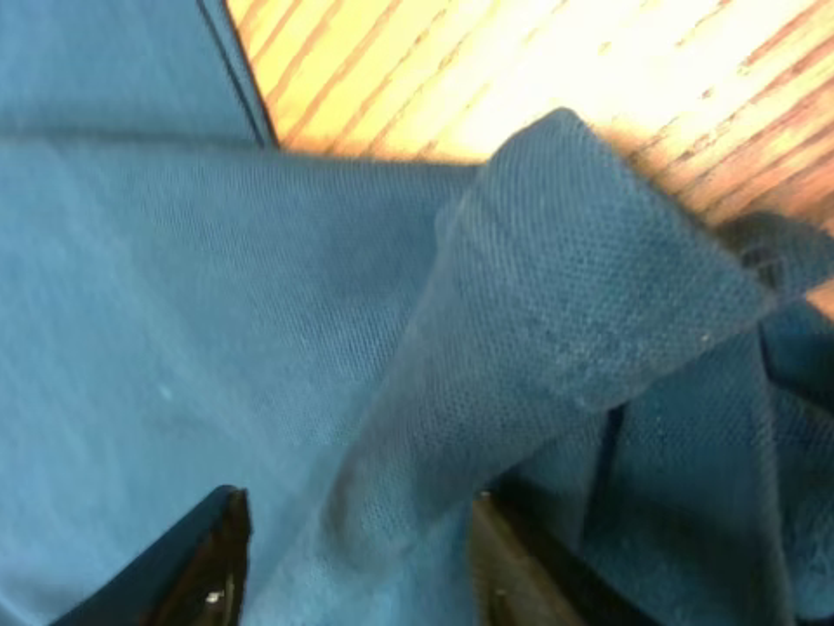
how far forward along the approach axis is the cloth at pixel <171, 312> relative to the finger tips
0.086 m forward.

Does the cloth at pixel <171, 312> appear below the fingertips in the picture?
No.

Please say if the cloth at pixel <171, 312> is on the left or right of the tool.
Confirmed: left.

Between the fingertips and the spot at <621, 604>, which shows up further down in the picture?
In the picture, the spot at <621, 604> appears further down.

